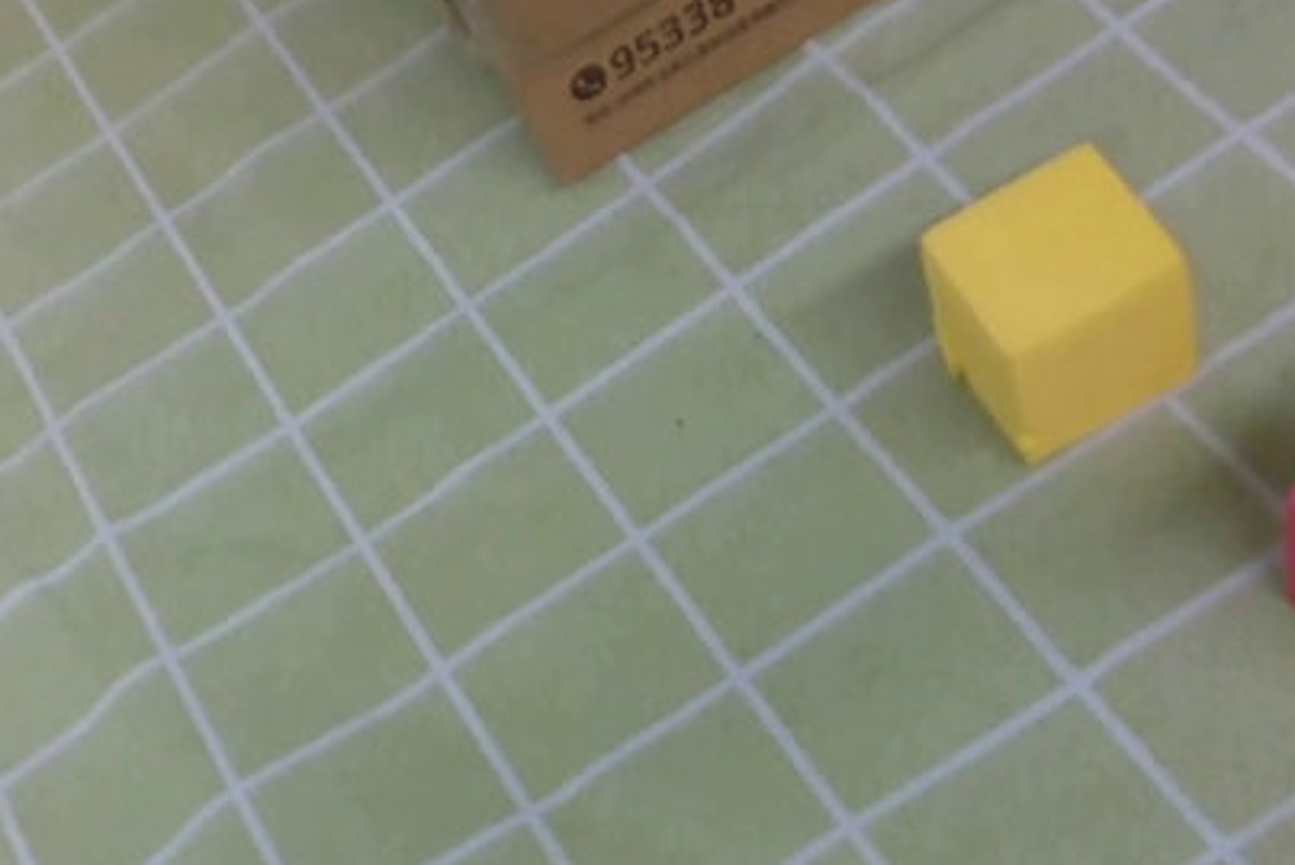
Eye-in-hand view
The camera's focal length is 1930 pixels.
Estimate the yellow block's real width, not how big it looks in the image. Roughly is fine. Approx. 0.05 meters.
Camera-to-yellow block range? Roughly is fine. Approx. 0.34 meters.
